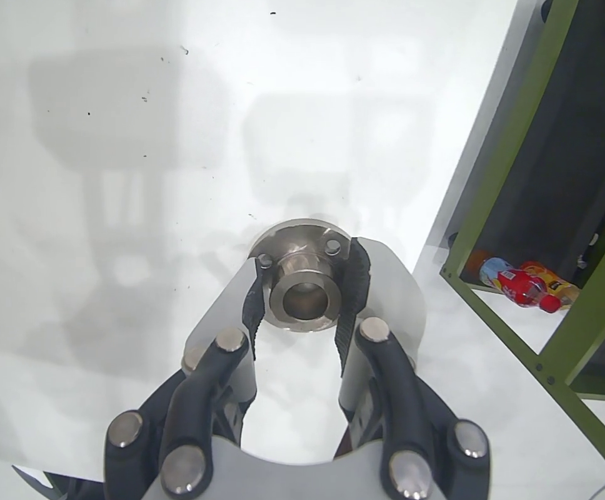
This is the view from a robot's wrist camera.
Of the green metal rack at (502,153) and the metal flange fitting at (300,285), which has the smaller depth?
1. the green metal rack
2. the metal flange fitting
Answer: 2.
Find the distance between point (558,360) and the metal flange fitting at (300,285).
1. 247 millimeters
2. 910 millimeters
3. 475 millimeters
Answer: 3.
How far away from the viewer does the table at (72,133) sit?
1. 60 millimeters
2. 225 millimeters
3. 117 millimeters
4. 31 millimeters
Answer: 3.
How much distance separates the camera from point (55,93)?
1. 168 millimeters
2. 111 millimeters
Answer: 2.
